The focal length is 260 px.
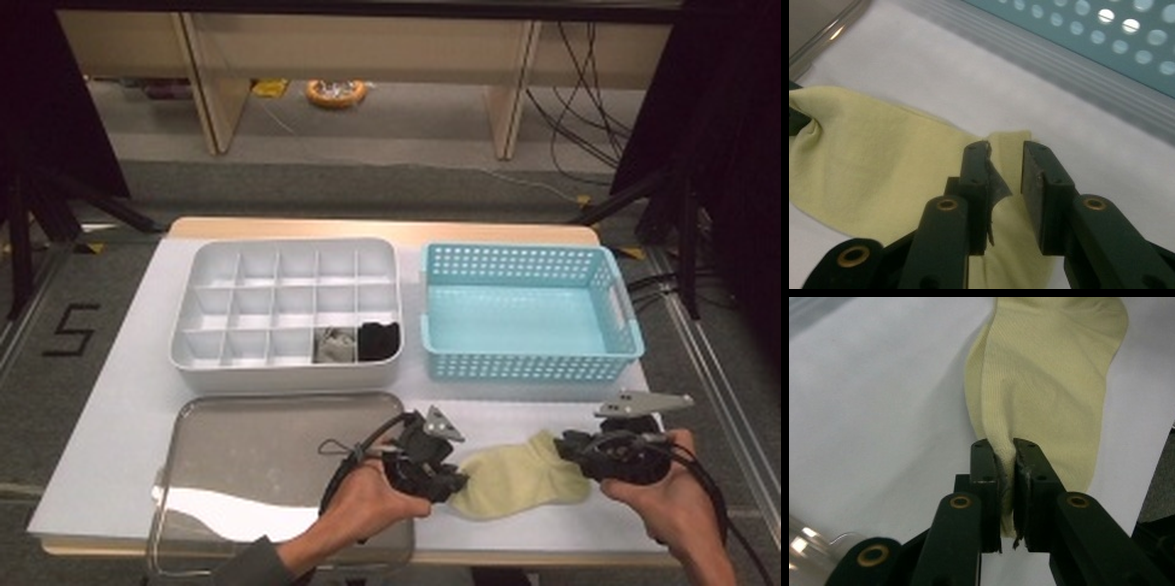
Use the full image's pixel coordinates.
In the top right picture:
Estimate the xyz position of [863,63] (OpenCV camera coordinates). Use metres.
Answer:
(-0.093, -0.064, 0.204)

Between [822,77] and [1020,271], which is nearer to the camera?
[1020,271]

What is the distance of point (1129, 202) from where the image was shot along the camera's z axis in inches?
5.76

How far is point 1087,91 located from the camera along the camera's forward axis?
0.18 m

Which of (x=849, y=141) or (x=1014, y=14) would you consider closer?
(x=849, y=141)

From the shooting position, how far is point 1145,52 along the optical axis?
6.10 inches

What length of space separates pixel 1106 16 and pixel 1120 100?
5.3 cm

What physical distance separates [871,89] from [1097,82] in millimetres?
161

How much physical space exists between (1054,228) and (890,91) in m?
0.16

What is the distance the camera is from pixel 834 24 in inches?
8.76

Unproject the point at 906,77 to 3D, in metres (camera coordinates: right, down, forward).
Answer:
(-0.056, -0.050, 0.195)

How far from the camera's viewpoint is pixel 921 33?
21.2cm

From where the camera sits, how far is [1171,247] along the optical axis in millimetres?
135

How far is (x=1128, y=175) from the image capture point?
153mm

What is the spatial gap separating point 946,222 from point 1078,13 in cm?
15.7

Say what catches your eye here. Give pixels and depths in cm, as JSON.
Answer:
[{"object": "sock", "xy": [875, 156], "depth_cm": 15.4}]

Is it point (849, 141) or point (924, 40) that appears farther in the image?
point (924, 40)

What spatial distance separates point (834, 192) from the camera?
5.78 inches
